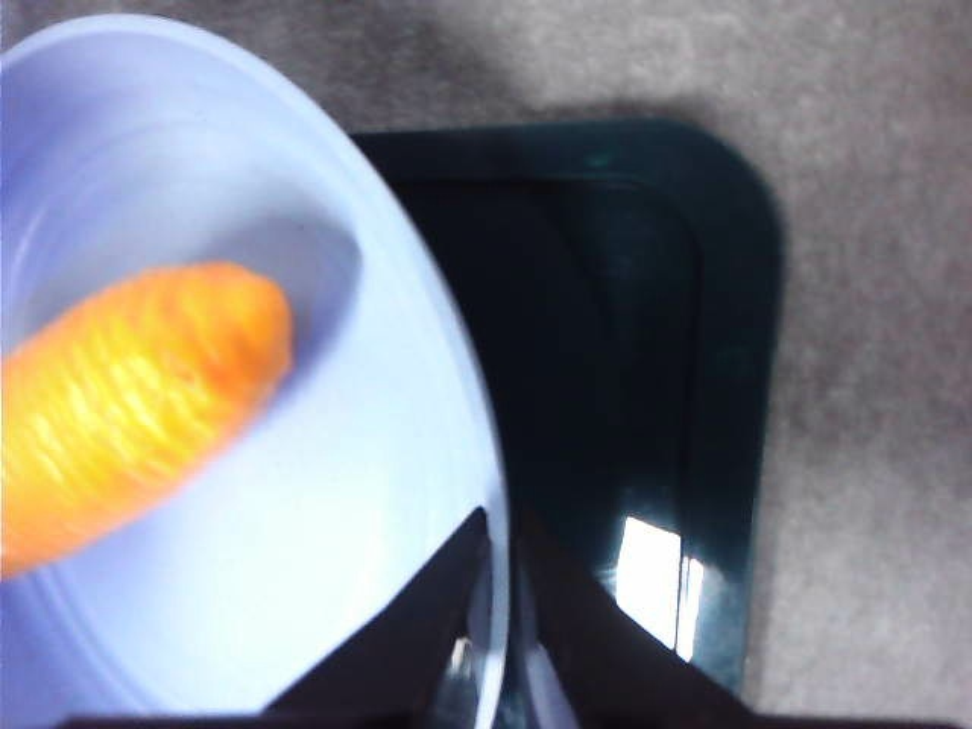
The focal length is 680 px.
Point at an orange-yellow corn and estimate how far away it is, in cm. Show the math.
Position in the image: (126, 394)
Edges: (61, 318), (178, 484)
Apparent span = √((178 − 61)² + (484 − 318)²) = 203 px
Physical span ≈ 4.2 cm
Depth = focal length × physical span / apparent span = 680 × 4.2 / 203 = 14.1 cm
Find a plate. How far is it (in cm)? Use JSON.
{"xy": [160, 148], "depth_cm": 15.5}
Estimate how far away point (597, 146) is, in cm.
12.3
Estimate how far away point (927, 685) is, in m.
0.12
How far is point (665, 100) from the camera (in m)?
0.12
